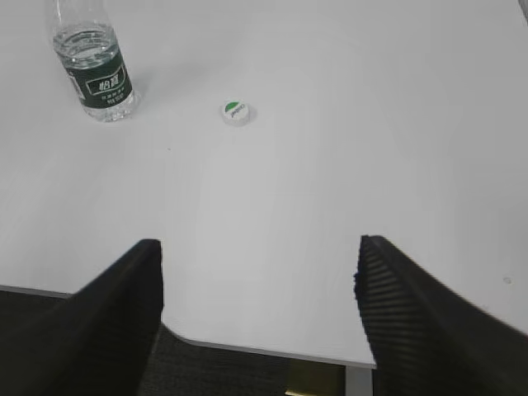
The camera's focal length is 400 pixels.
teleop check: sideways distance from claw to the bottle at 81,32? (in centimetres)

15.9 centimetres left.

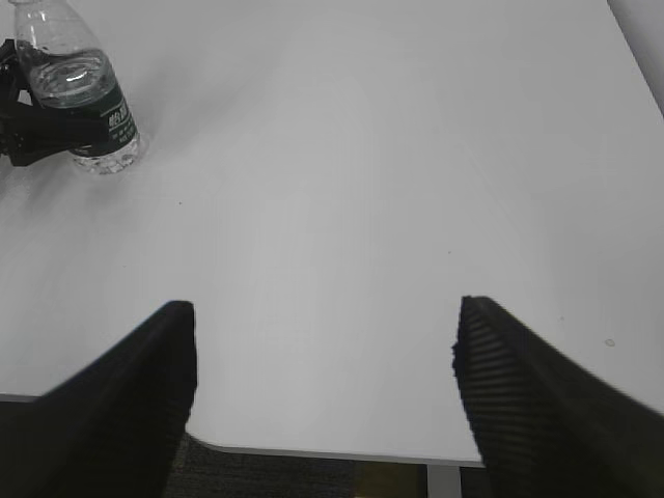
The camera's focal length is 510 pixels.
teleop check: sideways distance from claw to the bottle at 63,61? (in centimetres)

18.5 centimetres left.

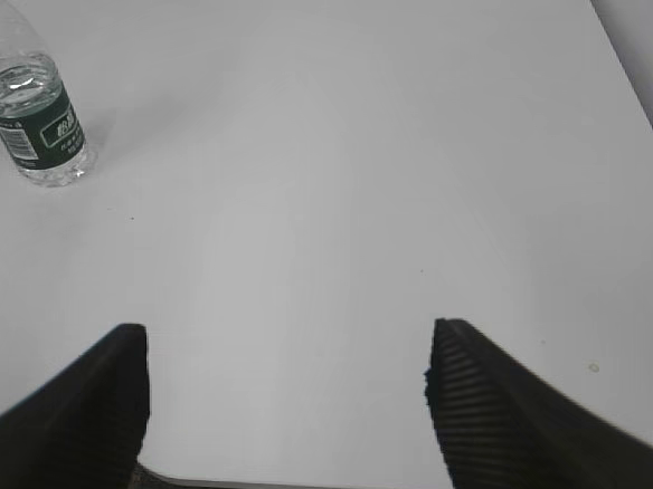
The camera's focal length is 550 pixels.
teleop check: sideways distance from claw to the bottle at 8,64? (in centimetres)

18.4 centimetres left.

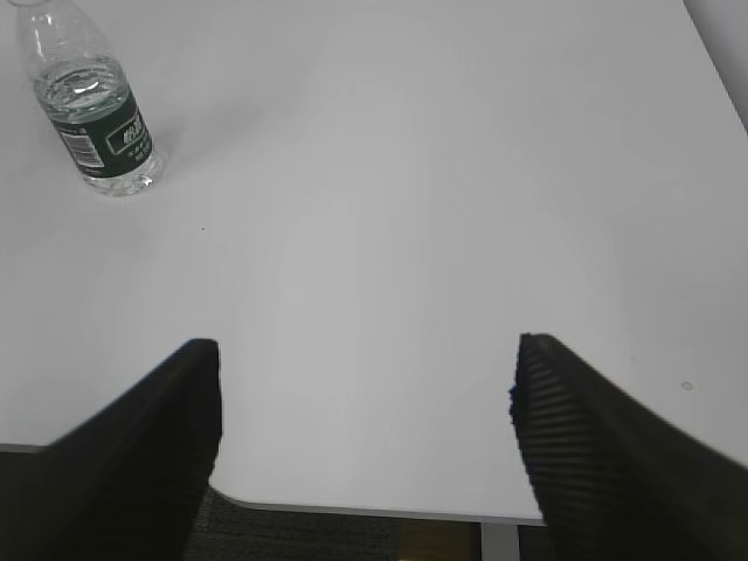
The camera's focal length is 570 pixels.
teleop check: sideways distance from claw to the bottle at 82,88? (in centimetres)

18.3 centimetres left.

